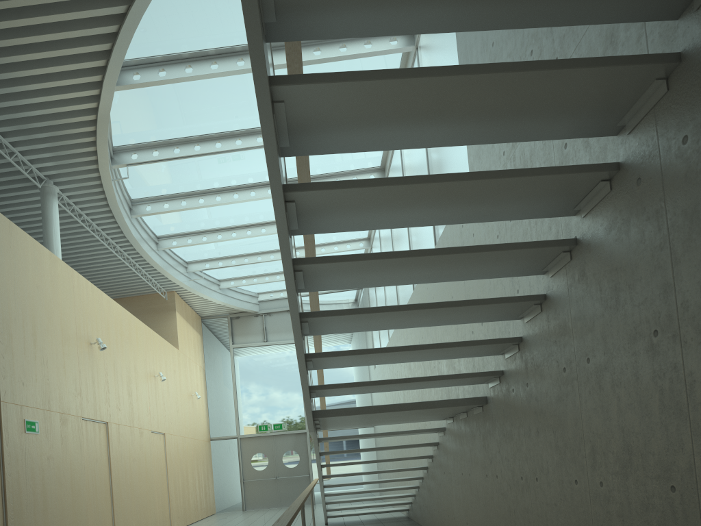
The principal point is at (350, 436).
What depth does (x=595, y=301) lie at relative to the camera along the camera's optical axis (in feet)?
9.65

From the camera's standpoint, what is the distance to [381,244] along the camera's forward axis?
11701mm

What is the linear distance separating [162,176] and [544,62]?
8527 mm

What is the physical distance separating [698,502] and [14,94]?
7412 millimetres

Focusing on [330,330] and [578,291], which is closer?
[578,291]

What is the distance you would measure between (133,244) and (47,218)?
8.86ft

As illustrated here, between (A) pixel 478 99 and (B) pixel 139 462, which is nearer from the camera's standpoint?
(A) pixel 478 99

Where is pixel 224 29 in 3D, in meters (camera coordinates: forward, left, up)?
(6.33, 1.38, 4.43)

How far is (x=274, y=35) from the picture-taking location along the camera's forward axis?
2.04 meters

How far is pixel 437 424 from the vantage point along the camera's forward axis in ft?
24.0

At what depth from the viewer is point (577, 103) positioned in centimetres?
234

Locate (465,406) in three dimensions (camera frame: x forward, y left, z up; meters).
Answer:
(5.07, -1.00, 0.27)

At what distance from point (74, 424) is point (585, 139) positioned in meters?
6.91

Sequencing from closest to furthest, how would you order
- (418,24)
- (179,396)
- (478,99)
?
(418,24) < (478,99) < (179,396)

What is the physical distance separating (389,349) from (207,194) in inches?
298

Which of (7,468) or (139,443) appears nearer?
(7,468)

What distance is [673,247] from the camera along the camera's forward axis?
228 centimetres

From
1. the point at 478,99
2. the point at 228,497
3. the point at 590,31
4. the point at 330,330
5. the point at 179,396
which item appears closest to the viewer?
the point at 478,99

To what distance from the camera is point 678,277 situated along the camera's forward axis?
227 cm

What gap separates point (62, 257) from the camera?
1072 cm

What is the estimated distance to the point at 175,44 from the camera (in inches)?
254

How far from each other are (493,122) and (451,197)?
38 cm

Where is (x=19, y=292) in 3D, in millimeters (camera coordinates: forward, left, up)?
(6521, 3711, 1618)
